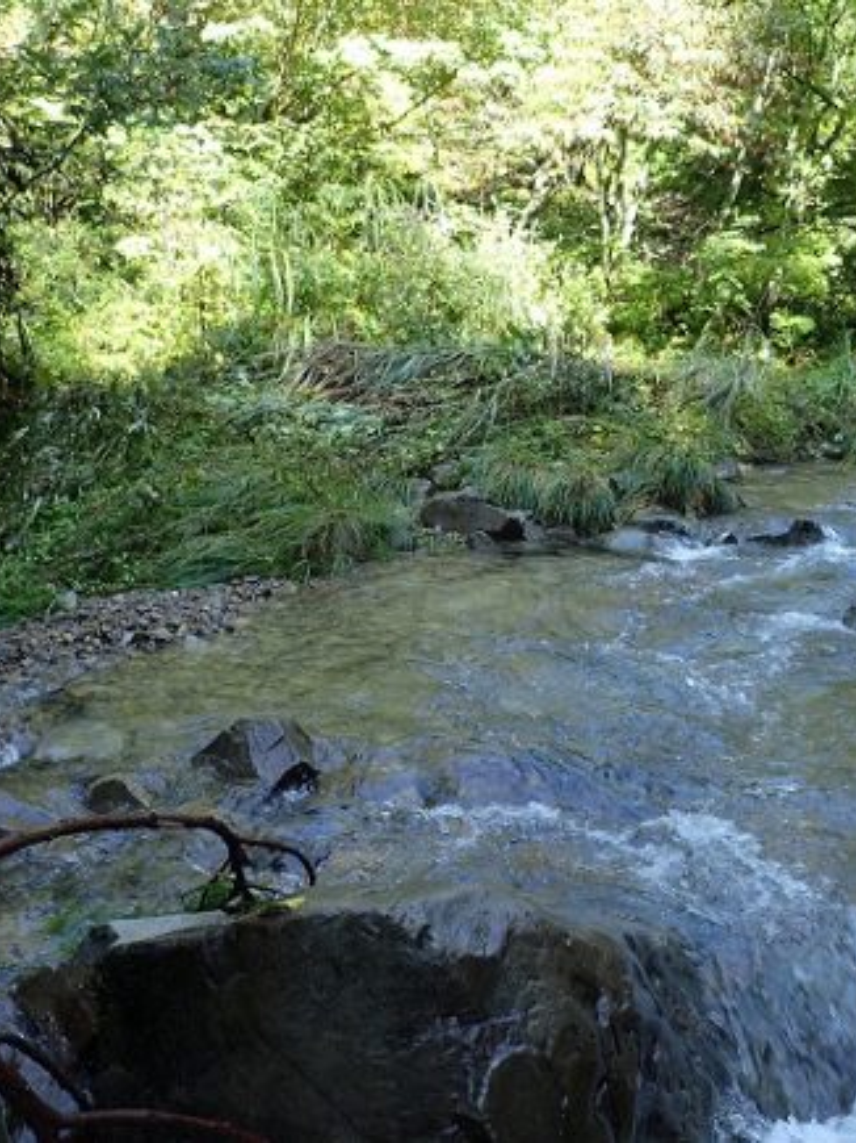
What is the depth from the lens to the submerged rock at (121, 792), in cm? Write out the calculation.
Edges: (84, 803), (148, 797)
Real size across the line of sight ≈ 21.3 cm
Size in the image = sqrt((148 - 84)^2 + (803 - 797)^2) = 64 px
Focal length ≈ 1180 px
Distance = focal length * real size / size in the image = 1180 * 21.3 / 64 = 392.7 cm
